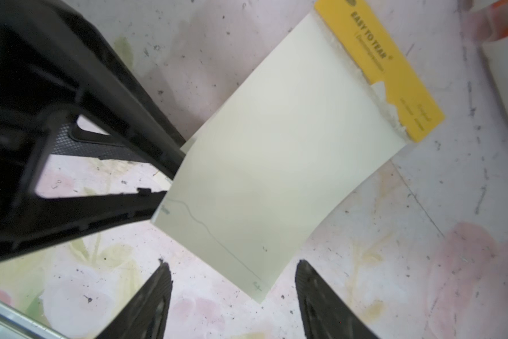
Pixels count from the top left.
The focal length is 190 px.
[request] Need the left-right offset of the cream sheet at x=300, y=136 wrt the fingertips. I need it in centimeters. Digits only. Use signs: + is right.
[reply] 4
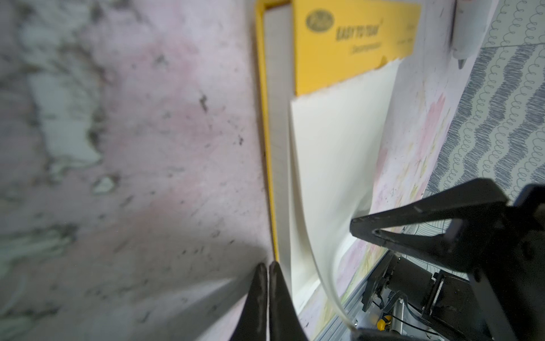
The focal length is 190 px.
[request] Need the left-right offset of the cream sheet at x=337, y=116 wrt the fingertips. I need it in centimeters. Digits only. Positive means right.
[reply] 3
